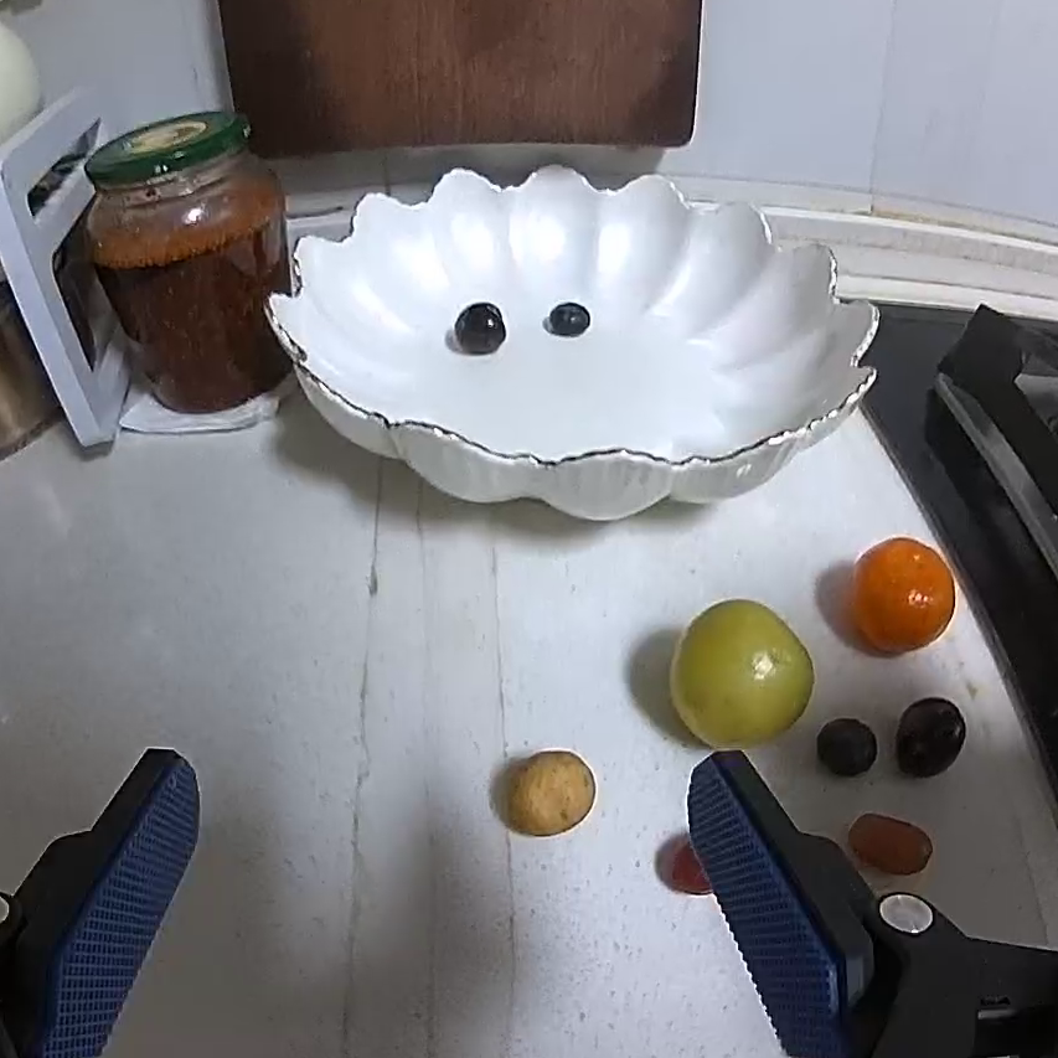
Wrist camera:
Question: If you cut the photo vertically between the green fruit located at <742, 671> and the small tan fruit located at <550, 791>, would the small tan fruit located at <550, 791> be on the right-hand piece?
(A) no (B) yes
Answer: (A)

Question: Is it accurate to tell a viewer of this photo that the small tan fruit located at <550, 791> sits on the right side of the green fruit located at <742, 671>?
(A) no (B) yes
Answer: (A)

